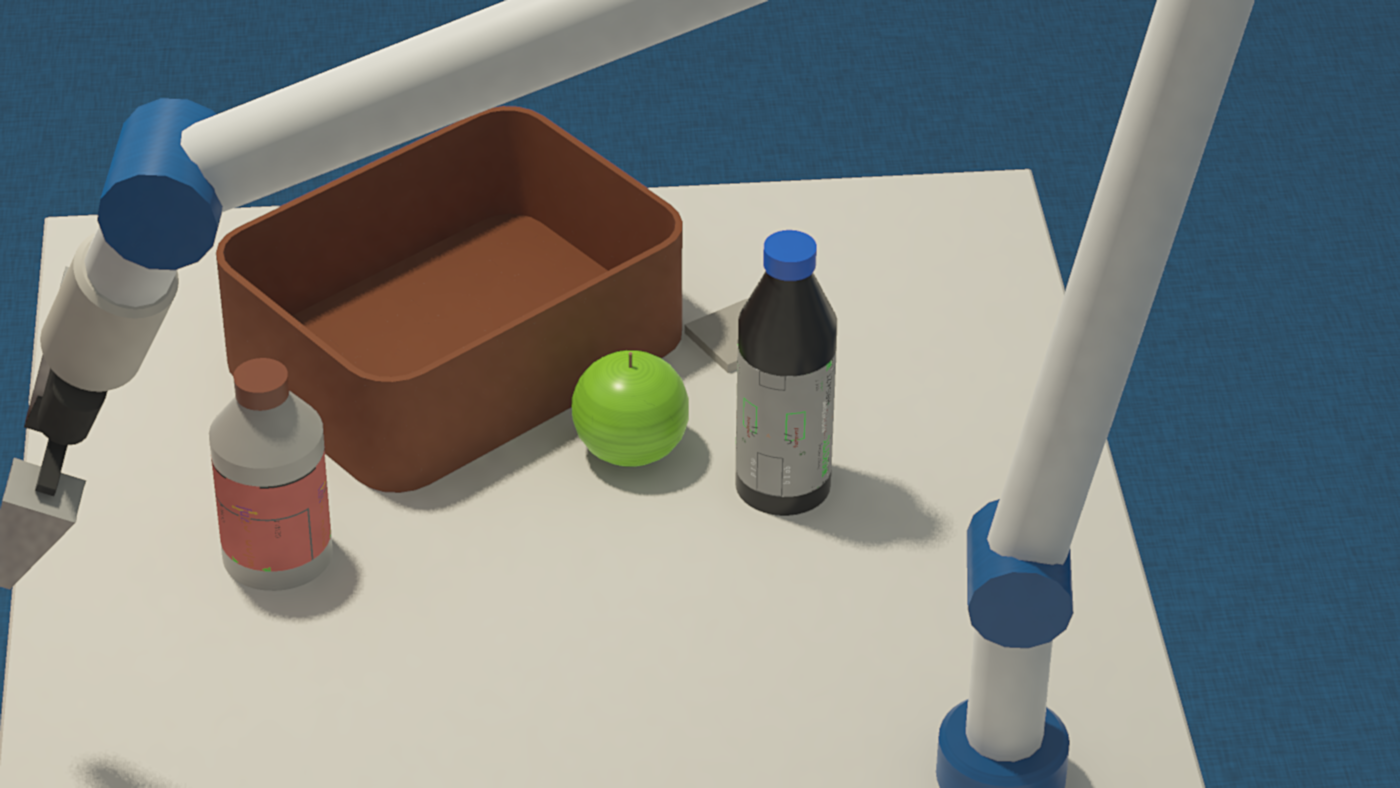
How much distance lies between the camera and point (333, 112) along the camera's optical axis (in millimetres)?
1502

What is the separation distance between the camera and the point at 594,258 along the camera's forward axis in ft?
7.196

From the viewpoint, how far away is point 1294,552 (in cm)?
314.7

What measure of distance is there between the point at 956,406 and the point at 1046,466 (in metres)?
0.409

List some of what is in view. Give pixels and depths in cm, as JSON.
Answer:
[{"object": "bottle", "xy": [270, 482], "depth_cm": 190.9}]

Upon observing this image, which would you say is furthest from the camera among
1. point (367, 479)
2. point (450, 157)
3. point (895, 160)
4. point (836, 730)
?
point (895, 160)

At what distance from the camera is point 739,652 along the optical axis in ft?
6.318

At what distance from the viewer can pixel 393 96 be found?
4.912ft

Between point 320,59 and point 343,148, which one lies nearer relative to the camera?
point 343,148

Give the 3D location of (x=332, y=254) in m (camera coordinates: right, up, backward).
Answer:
(-0.229, 0.087, -2.147)

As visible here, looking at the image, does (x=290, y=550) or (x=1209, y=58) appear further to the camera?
(x=290, y=550)

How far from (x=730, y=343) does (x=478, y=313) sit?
161 mm

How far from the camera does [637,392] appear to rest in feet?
6.581

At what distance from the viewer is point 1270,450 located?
325.7 centimetres

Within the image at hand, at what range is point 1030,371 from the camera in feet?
6.948

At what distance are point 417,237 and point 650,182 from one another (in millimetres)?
1396

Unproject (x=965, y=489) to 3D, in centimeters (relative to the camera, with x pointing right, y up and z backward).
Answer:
(15.7, -5.6, -203.3)

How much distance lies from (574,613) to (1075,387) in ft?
1.347
